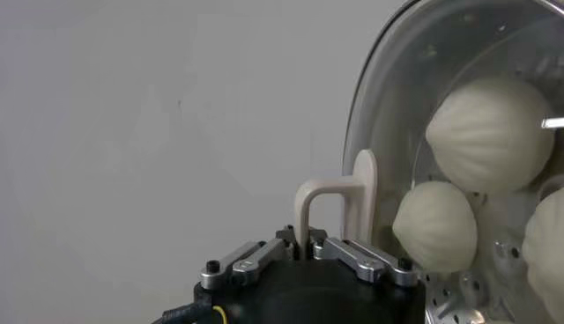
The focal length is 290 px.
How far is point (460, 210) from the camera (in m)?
0.225
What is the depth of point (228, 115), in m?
0.476
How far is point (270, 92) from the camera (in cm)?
47.8
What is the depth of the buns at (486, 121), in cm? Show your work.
Real size ≈ 7.2 cm
Endpoints: (470, 83), (517, 190)
Apparent size = √((517 − 470)² + (190 − 83)²) = 117 px
Distance from the camera = focal length × real size ÷ apparent size = 290 × 7.2 ÷ 117 = 17.8 cm
